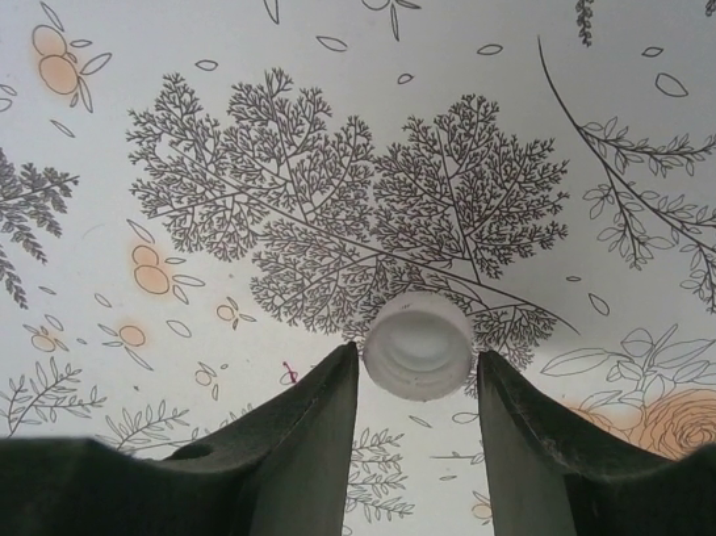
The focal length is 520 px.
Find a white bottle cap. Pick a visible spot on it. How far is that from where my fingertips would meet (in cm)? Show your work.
Where the fingertips would meet: at (416, 358), depth ≈ 14.9 cm
White bottle cap: at (418, 343), depth ≈ 14.6 cm
Forward = object depth - fingertip depth = 14.6 - 14.9 = -0.3 cm
Right of the fingertips ≈ 0.0 cm
Down from the fingertips ≈ -0.5 cm
Straight-line distance = sqrt(forward^2 + right^2 + down^2) = sqrt((-0.3)^2 + 0.0^2 + (-0.5)^2) = 0.6 cm
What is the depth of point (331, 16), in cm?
12.2
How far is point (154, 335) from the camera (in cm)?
16.9
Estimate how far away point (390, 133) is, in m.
0.133
